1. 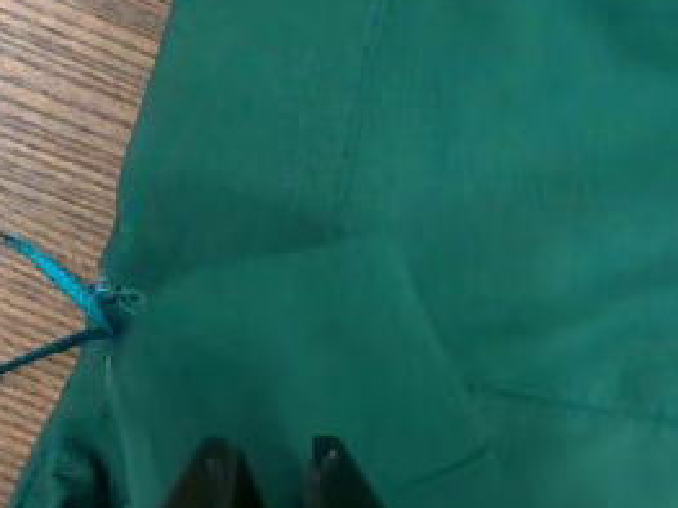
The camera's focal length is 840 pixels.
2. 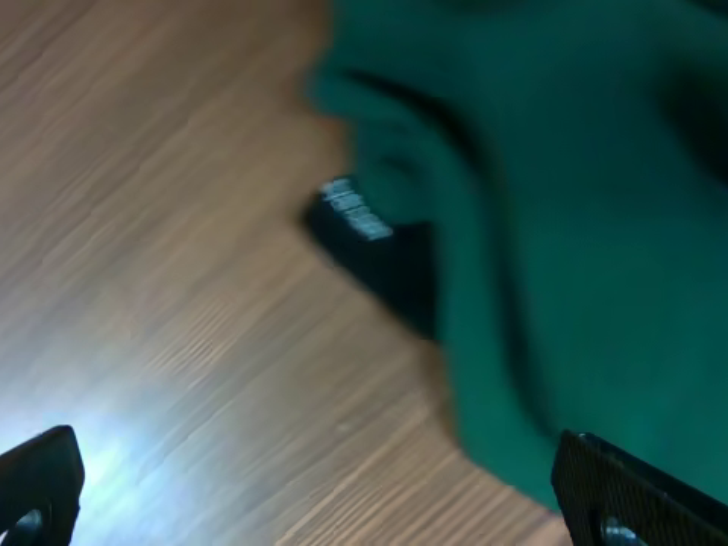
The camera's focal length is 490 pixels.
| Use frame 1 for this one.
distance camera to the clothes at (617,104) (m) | 0.182 |
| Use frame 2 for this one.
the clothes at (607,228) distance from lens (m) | 0.280 |
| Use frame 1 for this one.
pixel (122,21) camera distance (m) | 0.156 |
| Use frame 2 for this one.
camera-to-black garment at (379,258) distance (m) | 0.320 |
